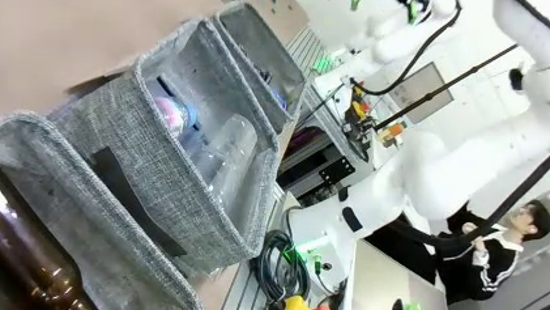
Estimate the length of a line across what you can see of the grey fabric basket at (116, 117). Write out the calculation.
Actual span ≈ 20.6 cm
Opposite edges: (130, 70), (254, 256)
Span in pixels = √((254 − 130)² + (256 − 70)²) = 224 px
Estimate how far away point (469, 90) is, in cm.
296.5
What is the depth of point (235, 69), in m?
0.64
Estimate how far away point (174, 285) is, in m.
0.37
